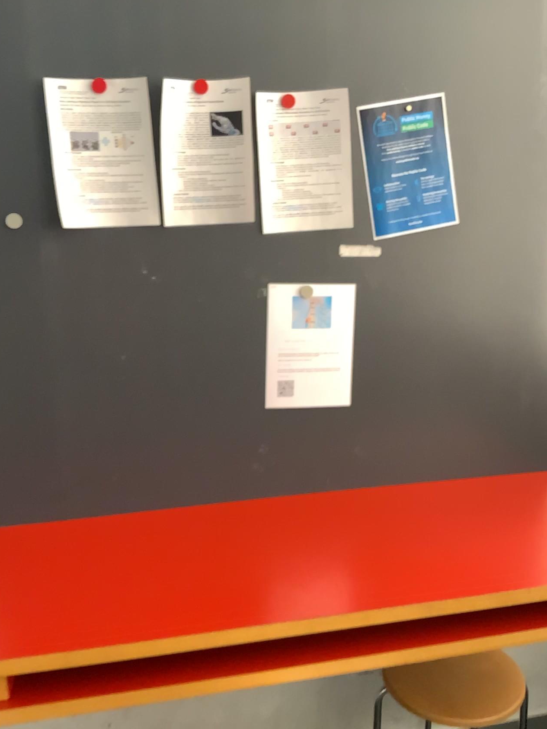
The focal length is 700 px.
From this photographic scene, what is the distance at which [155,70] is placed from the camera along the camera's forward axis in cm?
145

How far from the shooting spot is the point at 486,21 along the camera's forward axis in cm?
157

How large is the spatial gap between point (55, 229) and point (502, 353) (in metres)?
1.11

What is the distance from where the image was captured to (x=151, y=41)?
4.71 ft

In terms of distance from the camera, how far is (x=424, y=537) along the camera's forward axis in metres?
1.50

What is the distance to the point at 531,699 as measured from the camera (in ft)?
6.86

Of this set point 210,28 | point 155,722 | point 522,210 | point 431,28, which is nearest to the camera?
point 210,28

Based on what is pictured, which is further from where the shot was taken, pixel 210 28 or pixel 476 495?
pixel 476 495

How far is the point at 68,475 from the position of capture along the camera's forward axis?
5.22 feet

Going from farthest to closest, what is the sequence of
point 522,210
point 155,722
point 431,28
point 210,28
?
1. point 155,722
2. point 522,210
3. point 431,28
4. point 210,28

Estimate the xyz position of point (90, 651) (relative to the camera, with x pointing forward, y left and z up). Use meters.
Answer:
(1.17, 0.30, -0.47)

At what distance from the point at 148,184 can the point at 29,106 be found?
278mm

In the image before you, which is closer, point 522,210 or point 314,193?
point 314,193

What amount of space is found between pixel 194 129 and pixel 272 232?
277 millimetres

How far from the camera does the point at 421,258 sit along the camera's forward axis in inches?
65.4

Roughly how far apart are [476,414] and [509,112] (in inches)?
28.9

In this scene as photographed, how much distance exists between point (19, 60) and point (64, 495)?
93 centimetres

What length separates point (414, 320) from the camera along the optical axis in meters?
1.69

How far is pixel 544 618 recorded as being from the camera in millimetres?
1378

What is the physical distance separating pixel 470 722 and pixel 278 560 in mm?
639

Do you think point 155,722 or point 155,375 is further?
point 155,722

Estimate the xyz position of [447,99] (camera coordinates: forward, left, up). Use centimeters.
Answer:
(159, -40, 61)

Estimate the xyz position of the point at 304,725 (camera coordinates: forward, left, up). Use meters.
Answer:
(1.93, -0.09, -0.99)
